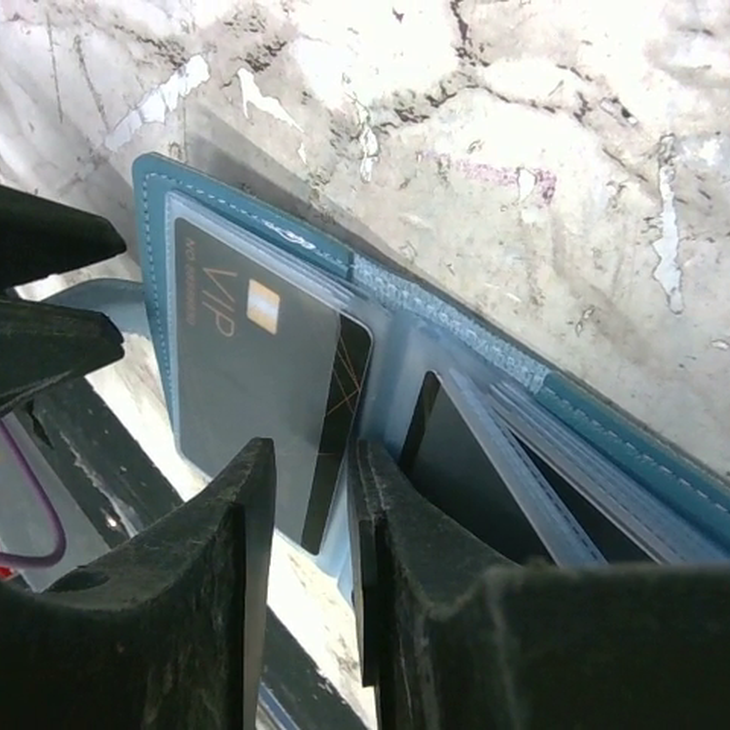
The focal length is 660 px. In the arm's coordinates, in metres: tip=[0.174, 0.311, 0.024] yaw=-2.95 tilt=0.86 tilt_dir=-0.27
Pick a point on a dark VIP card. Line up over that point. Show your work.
Dark VIP card: pixel (248, 365)
Where the gripper would land: (325, 443)
Error right in the picture ≈ -0.022 m
Error up in the picture ≈ 0.013 m
Picture right, in the arm's axes = (cos(yaw), sin(yaw)) = (cos(-2.95), sin(-2.95)) = (-0.982, -0.190)
Picture up, in the arm's axes = (-sin(yaw), cos(yaw)) = (0.190, -0.982)
Move = error right × picture right + error up × picture up = -0.022 × (-0.982, -0.190) + 0.013 × (0.190, -0.982) = (0.024, -0.009) m
Target = tip + move = (0.174, 0.311) + (0.024, -0.009) = (0.198, 0.302) m
Length of the move = √(0.024² + (-0.009)²) = 0.026 m
Lined up to begin with (within 0.02 m)? 0.026 ≥ 0.02, so no
